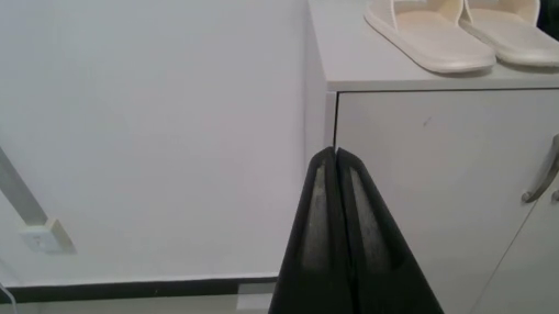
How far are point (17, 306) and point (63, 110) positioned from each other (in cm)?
56.4

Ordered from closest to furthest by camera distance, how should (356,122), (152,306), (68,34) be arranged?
(356,122), (68,34), (152,306)

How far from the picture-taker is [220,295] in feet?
2.758

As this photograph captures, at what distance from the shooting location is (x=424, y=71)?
27.7 cm

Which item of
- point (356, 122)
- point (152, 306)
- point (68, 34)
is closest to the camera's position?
point (356, 122)

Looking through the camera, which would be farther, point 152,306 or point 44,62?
point 152,306

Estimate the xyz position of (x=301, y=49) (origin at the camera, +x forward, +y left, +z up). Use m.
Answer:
(0.506, -0.031, 0.149)

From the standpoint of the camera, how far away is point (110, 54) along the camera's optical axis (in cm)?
51.2

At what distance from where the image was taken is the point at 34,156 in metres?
0.606

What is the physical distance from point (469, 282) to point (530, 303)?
0.443ft

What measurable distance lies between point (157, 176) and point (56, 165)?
160mm

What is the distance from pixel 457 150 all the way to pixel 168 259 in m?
0.652

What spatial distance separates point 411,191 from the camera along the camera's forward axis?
0.339m

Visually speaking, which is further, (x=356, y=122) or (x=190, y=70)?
(x=190, y=70)

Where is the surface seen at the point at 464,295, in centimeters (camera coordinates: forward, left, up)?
(46.3, -25.3, -19.1)

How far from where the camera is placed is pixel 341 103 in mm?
278

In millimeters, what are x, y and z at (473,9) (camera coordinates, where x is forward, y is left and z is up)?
(337, -187, 143)

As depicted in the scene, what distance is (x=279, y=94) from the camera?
1.794 feet

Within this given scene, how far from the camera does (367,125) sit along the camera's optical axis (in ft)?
0.953

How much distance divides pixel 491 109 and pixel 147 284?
0.779 meters

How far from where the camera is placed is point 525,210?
36.5 centimetres

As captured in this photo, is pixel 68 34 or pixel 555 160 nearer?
pixel 555 160

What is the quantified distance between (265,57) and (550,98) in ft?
1.149
